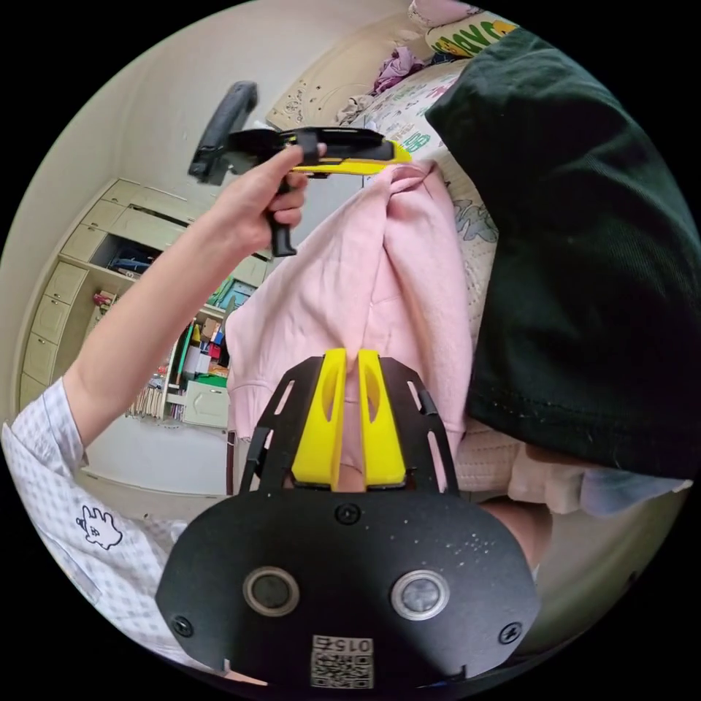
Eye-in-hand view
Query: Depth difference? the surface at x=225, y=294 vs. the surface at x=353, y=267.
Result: ~1.97m
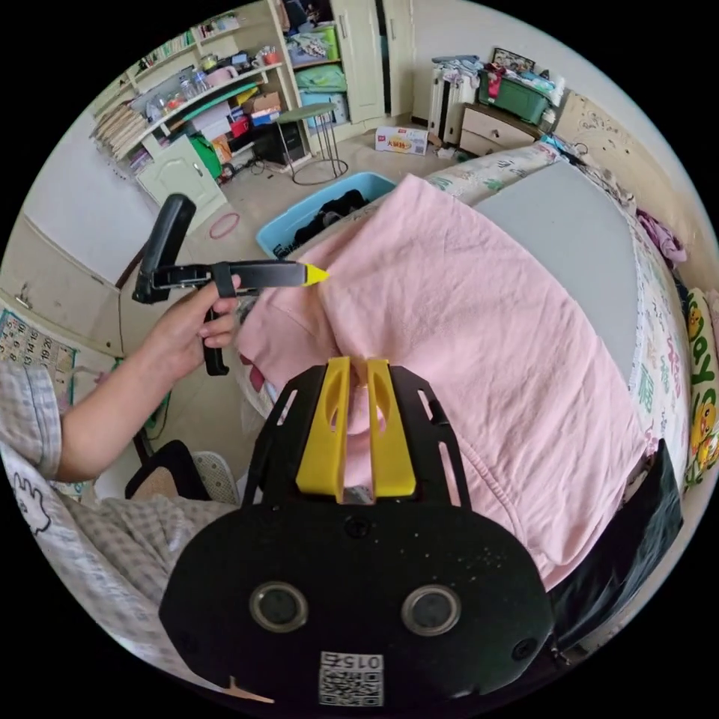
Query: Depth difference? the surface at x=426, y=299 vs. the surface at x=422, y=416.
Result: ~0.11m
